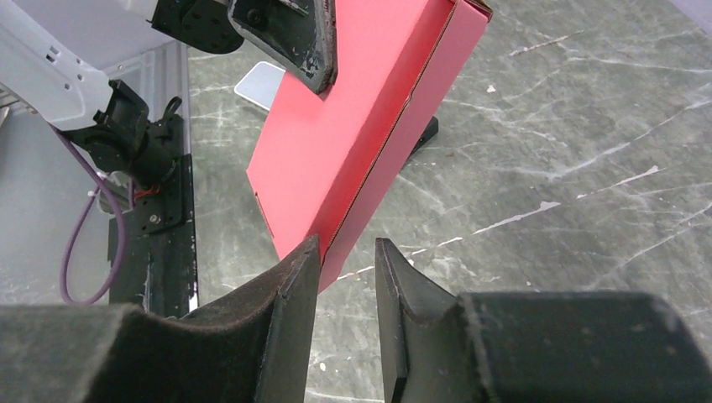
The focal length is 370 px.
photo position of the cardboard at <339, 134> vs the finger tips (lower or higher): higher
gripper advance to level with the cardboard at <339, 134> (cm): 2.4
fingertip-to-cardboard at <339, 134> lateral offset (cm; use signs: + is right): -0.3
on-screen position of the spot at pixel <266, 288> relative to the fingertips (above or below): below
